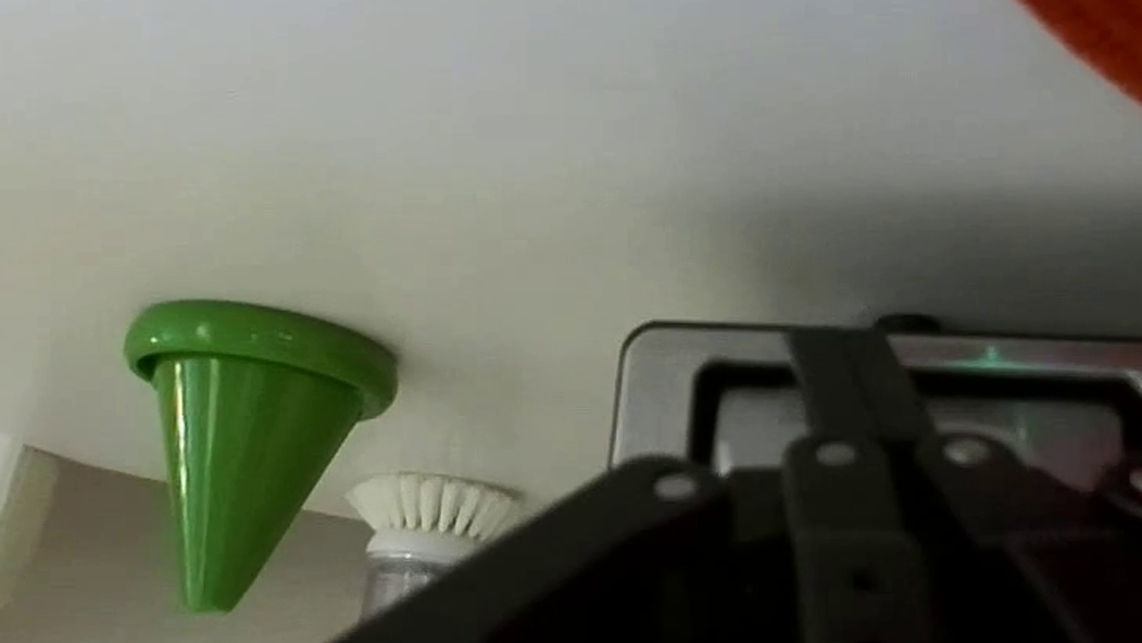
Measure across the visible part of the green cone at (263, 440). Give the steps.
Real size ≈ 5.6 cm
Edge pixels: (166, 463), (375, 415)
Size in the image = √((375 - 166)² + (463 - 415)²) = 214 px
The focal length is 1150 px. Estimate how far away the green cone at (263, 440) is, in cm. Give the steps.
Depth = focal length × real size / size in the image = 1150 × 5.6 / 214 = 30.1 cm
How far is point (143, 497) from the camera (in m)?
0.712
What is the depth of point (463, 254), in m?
0.235
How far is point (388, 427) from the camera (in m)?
0.386
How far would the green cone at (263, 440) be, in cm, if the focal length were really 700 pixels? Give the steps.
Depth = focal length × real size / size in the image = 700 × 5.6 / 214 = 18.3 cm
